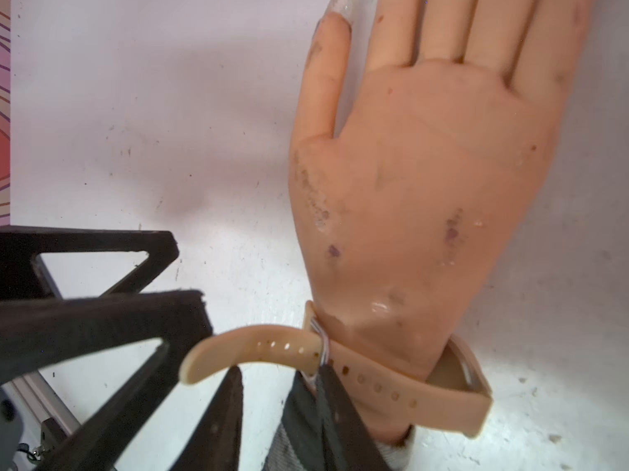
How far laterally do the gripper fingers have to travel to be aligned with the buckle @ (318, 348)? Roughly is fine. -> Right by 0.01 m
